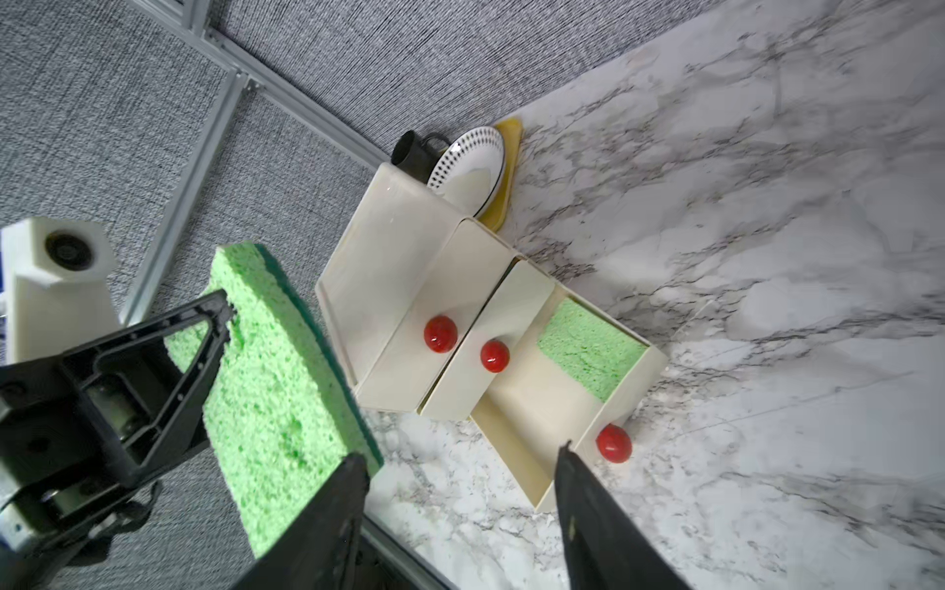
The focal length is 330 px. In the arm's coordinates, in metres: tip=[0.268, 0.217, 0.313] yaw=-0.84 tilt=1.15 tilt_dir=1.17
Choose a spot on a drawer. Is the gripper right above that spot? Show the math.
Drawer: pixel (523, 291)
Spot straight below the gripper: (702, 485)
Gap right in the picture ~ -0.081 m
Gap up in the picture ~ 0.156 m
Picture right, in the arm's axes = (cos(yaw), sin(yaw)) = (cos(-0.84), sin(-0.84)) = (0.667, -0.745)
Picture up, in the arm's axes = (-sin(yaw), cos(yaw)) = (0.745, 0.667)
Move = gap right * picture right + gap up * picture up = -0.081 * (0.667, -0.745) + 0.156 * (0.745, 0.667) = (0.062, 0.164) m
Goal = tip + move = (0.268, 0.217) + (0.062, 0.164) = (0.330, 0.381) m
Distance to move = sqrt(0.062**2 + 0.164**2) = 0.175 m
Lined up (within 0.02 m)? 0.175 >= 0.02, so no
